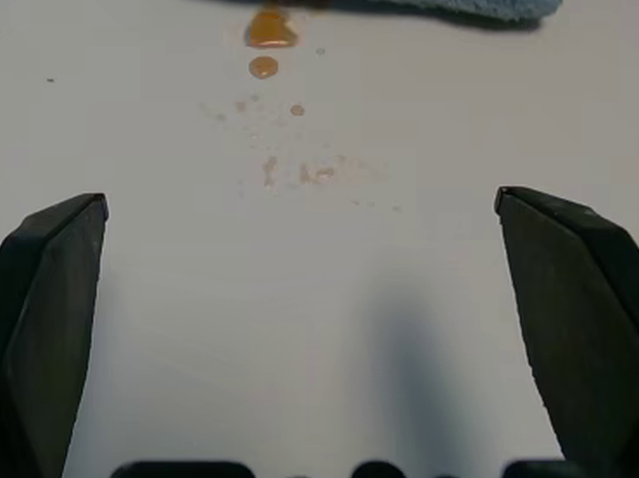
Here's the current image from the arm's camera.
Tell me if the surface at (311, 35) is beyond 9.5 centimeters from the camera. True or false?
true
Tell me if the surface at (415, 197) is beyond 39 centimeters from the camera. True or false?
false
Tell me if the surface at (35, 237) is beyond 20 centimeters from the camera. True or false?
false
